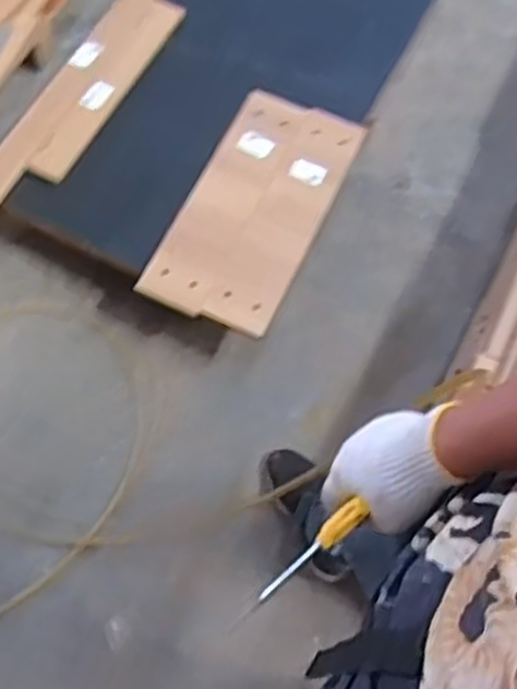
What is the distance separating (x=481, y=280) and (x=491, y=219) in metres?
0.15

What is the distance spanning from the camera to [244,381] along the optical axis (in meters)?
1.53

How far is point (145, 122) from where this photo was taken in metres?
1.61

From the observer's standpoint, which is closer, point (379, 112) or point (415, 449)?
point (415, 449)

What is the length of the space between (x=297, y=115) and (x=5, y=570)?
1.00 metres

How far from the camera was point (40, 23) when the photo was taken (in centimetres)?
161.0

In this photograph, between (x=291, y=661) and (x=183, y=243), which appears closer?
(x=291, y=661)

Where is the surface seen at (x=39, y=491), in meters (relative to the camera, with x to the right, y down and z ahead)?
(-0.393, 0.262, 1.360)

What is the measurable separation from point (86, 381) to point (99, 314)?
13.4 centimetres

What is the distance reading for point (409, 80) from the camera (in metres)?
1.81

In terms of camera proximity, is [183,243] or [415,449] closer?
[415,449]

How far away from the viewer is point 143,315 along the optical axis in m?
1.53

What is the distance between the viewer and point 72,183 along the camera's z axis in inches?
58.88

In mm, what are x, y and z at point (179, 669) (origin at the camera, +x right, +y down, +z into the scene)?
(-132, 532, 1259)

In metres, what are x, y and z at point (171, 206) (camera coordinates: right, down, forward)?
(-0.179, -0.276, 1.568)

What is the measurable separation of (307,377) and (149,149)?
562 mm

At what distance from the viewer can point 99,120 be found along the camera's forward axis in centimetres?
154.1

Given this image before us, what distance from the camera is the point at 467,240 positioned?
5.437 feet

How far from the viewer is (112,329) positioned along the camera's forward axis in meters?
1.50

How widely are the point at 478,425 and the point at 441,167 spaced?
1282mm

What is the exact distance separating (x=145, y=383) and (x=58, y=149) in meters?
0.47

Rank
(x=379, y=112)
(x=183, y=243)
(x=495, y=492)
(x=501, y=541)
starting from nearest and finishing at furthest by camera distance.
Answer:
(x=501, y=541)
(x=495, y=492)
(x=183, y=243)
(x=379, y=112)

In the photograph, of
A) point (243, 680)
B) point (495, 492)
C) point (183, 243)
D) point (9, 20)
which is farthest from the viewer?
point (9, 20)
